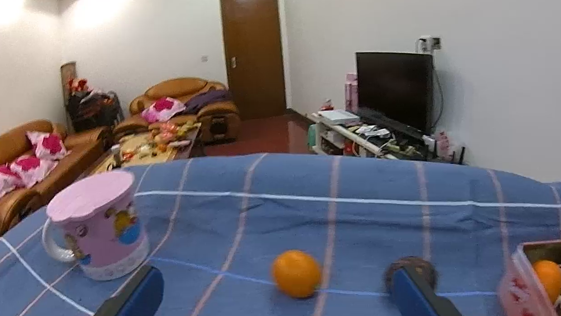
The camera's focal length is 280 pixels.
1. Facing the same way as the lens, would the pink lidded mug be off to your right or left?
Left
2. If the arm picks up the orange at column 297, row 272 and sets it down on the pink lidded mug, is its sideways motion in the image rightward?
No
